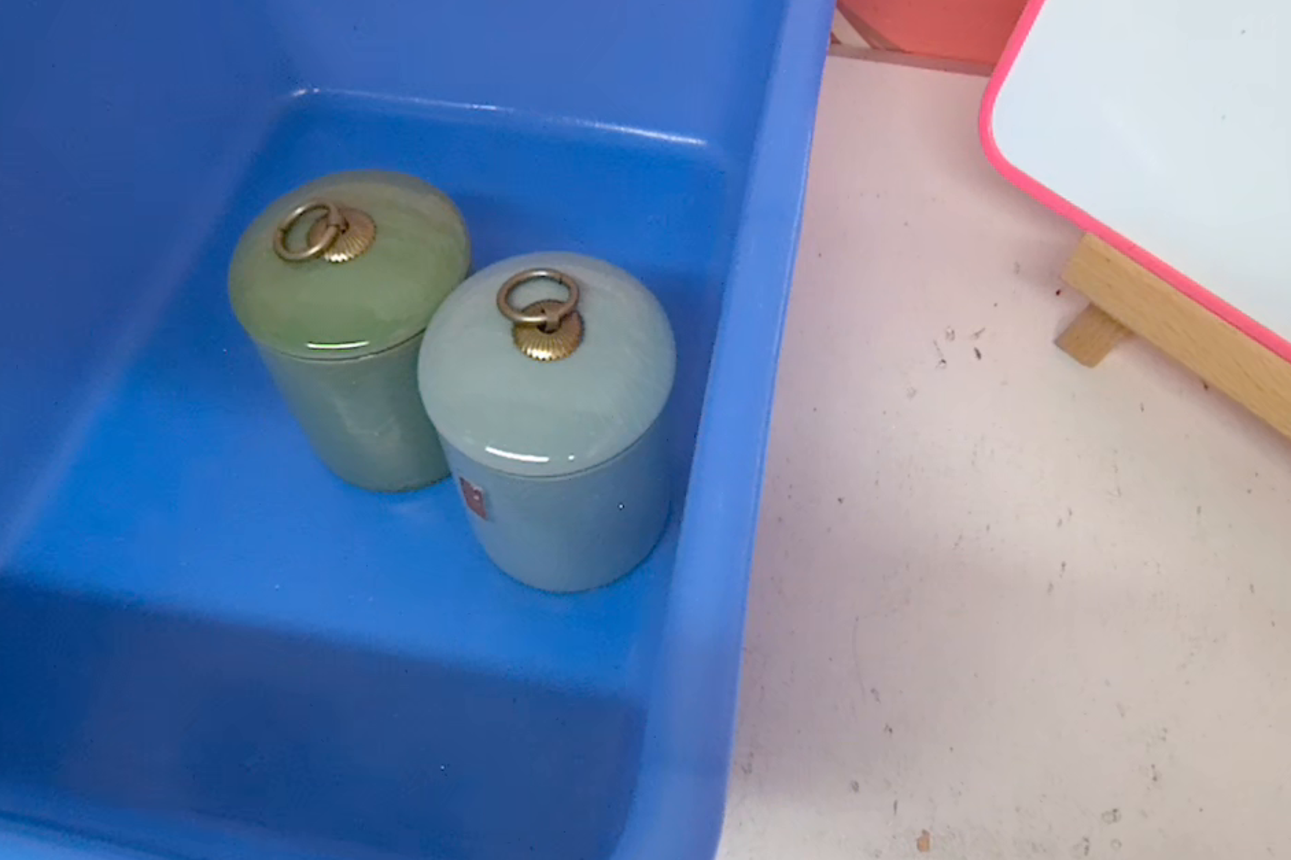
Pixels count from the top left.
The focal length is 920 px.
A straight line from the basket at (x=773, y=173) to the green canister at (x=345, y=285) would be 5.5 inches long.
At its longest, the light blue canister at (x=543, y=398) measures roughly 4.4 inches.
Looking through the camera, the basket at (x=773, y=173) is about 11.2 inches away.
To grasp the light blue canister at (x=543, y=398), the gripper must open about 2.9 inches.
